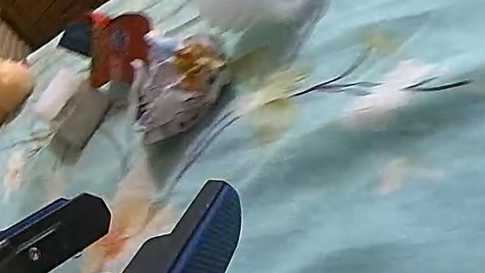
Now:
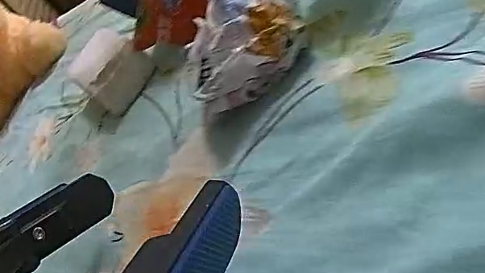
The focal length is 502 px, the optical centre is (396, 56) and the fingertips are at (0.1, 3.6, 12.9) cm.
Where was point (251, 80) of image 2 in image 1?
[181, 114]
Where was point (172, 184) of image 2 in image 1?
[121, 206]
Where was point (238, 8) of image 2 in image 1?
[167, 51]
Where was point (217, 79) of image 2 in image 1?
[152, 113]
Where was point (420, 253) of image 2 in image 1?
[303, 257]
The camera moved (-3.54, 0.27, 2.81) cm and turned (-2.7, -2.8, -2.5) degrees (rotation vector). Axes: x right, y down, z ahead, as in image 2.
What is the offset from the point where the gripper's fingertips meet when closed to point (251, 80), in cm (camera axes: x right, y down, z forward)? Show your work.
Match in image 1: (181, 114)
Lens distortion: too large to triangulate
Estimated depth ≈ 22.5 cm
Right of the camera ≈ -6.7 cm
Down from the camera ≈ 1.1 cm
From the fingertips = (right, down, depth) - fingertips = (-6.7, 1.1, 22.5) - (0.1, 3.6, 12.9) = (-6.8, -2.5, 9.6) cm
Between the fingers? no
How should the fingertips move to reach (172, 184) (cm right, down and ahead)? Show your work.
Match in image 1: (121, 206)
Lens distortion: too large to triangulate
Estimated depth ≈ 22.6 cm
Right of the camera ≈ -11.1 cm
Down from the camera ≈ 6.3 cm
From the fingertips = (right, down, depth) - fingertips = (-11.1, 6.3, 22.6) - (0.1, 3.6, 12.9) = (-11.2, 2.7, 9.7) cm
Between the fingers? no
